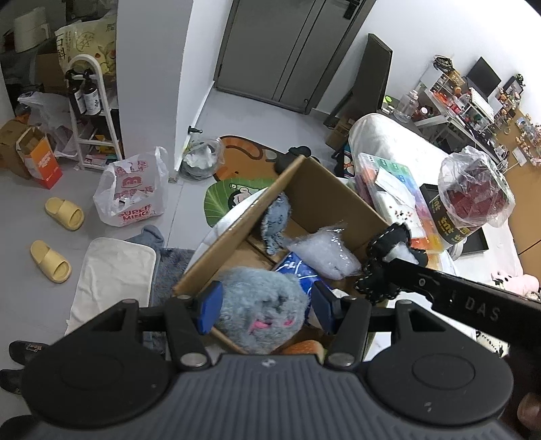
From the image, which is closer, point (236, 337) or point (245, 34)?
point (236, 337)

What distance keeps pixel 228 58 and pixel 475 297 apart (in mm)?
1836

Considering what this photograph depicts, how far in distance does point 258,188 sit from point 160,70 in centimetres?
77.1

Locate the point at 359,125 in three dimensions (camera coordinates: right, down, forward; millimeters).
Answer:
(503, -549, 1227)

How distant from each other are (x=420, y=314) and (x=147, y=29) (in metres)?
0.875

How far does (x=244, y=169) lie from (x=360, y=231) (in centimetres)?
111.4

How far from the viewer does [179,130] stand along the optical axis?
0.965 m

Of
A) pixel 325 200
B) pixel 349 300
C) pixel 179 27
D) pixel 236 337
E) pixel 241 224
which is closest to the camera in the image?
pixel 349 300

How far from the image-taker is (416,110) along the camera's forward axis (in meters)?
1.298

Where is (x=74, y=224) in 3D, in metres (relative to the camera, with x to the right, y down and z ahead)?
(-0.828, -0.008, 0.850)

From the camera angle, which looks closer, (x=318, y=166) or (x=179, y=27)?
(x=318, y=166)

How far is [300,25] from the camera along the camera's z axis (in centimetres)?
119.8

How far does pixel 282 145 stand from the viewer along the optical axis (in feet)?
5.005

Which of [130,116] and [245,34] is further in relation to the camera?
[245,34]

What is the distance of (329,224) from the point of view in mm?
307

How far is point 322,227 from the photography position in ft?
1.042

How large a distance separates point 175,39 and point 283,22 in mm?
1016

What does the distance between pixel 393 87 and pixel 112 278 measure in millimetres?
2081

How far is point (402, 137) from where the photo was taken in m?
1.147

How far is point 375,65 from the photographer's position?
114.8cm

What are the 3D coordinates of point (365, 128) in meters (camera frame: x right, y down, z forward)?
(0.519, -0.514, 1.185)

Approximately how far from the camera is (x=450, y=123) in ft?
4.834

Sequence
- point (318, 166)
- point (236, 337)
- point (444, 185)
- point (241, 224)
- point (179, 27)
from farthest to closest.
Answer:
point (179, 27) → point (444, 185) → point (318, 166) → point (241, 224) → point (236, 337)
